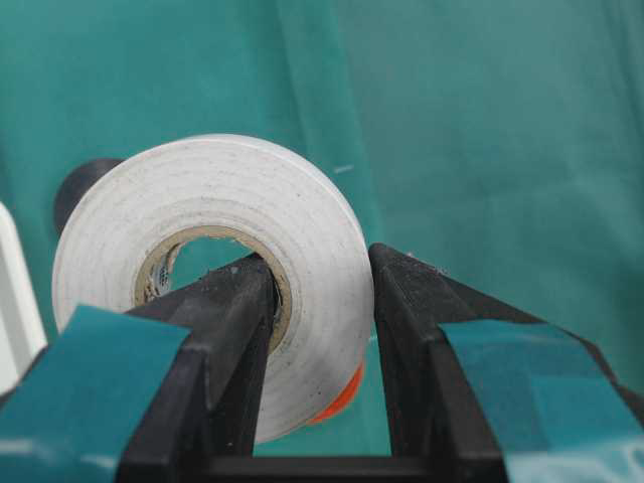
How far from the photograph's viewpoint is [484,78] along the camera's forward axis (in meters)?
0.408

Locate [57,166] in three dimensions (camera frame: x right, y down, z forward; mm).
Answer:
(-161, -45, 406)

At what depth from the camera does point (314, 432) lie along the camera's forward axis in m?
0.428

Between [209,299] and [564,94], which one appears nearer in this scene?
[209,299]

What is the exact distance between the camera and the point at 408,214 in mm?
412

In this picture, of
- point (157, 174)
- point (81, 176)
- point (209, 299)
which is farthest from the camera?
point (81, 176)

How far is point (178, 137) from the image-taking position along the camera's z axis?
0.404m

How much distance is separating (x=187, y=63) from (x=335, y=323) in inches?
11.63

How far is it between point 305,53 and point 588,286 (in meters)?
0.238

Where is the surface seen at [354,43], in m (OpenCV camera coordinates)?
(0.027, -0.121, 0.402)

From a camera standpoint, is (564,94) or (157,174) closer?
(157,174)

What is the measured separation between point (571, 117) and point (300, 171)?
12.86 inches

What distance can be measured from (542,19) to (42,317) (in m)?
0.372

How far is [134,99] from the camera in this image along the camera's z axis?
15.85 inches

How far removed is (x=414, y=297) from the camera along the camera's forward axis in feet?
0.354

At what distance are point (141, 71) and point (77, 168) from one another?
7.2 cm

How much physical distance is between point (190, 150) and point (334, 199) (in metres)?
0.033

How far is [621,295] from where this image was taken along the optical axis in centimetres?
42.0

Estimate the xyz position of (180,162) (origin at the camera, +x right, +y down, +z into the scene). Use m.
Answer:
(-0.028, -0.016, 0.138)

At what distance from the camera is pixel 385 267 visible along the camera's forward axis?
0.130 meters

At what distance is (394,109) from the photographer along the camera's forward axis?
0.407m

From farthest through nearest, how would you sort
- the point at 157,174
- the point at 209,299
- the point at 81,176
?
the point at 81,176, the point at 157,174, the point at 209,299

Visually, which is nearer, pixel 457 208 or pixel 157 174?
pixel 157 174
